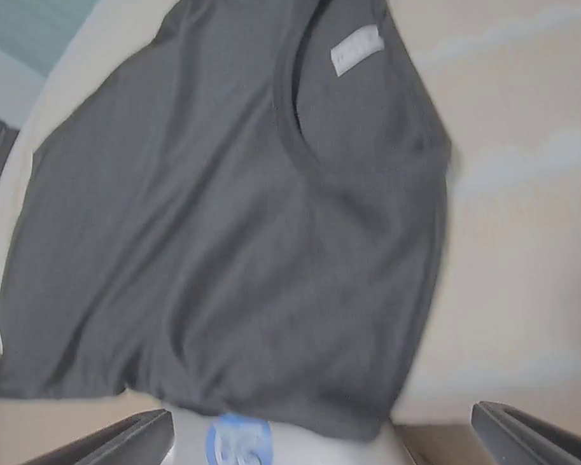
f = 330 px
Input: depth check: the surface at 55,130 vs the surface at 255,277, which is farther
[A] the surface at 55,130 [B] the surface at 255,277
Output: [A] the surface at 55,130
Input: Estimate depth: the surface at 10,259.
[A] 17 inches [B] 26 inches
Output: [A] 17 inches
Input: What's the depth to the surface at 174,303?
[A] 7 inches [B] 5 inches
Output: [A] 7 inches
